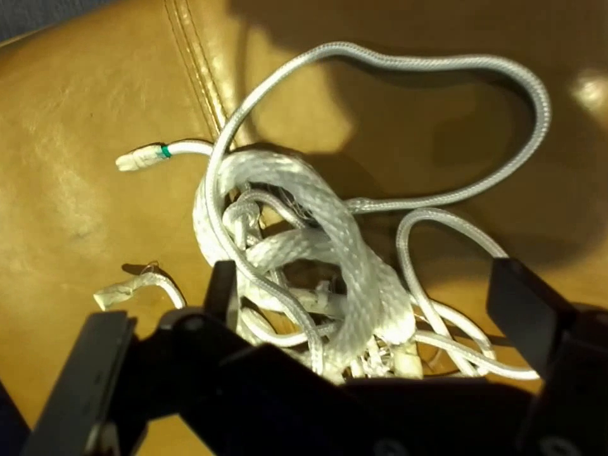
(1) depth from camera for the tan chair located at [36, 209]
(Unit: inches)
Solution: 11 inches
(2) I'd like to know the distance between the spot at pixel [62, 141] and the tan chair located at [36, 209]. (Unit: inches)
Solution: 2 inches
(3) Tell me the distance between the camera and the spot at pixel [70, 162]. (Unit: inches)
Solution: 11 inches
